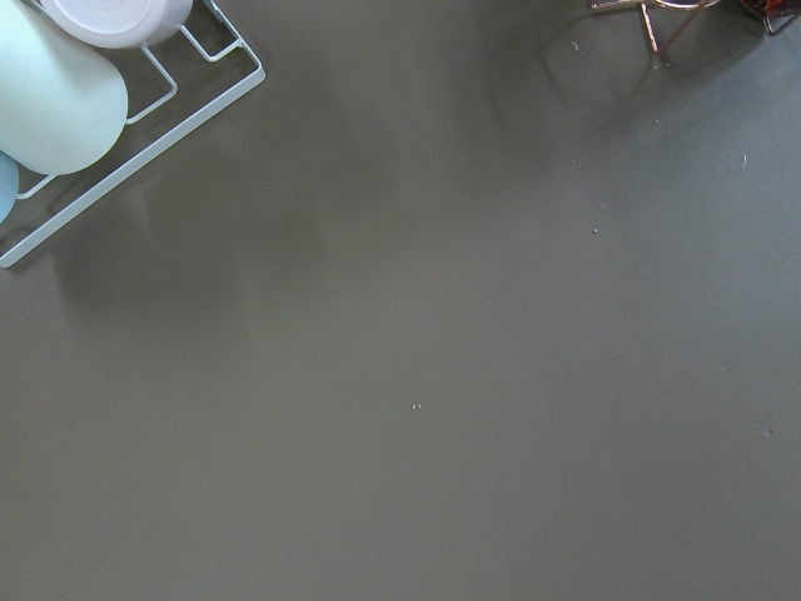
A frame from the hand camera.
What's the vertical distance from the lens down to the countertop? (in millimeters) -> 400 millimeters
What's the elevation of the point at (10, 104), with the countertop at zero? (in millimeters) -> 135 millimeters
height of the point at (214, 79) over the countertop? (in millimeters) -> 0 millimeters
